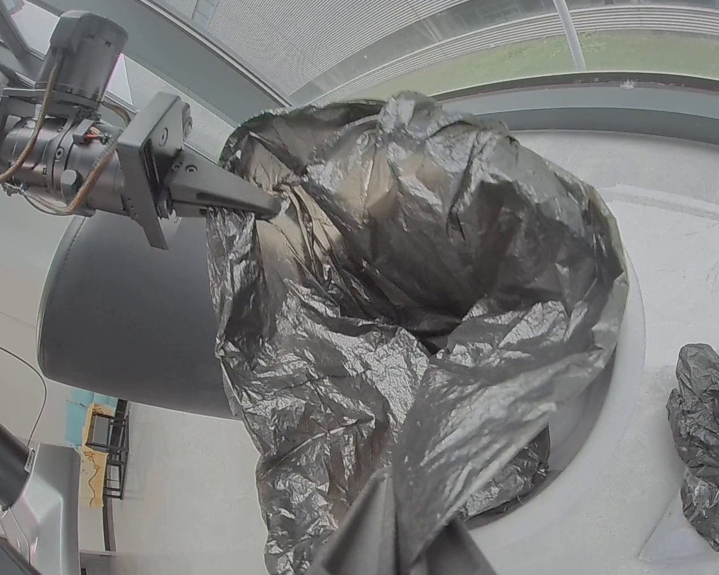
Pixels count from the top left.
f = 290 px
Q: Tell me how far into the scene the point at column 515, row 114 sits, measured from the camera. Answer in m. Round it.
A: 0.41 metres
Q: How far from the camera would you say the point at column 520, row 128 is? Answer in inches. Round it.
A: 17 inches
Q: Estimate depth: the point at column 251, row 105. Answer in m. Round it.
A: 0.78 metres
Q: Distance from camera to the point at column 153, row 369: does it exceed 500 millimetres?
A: no
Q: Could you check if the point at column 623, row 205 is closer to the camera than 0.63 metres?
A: yes
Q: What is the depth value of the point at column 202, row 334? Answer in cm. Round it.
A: 35 centimetres
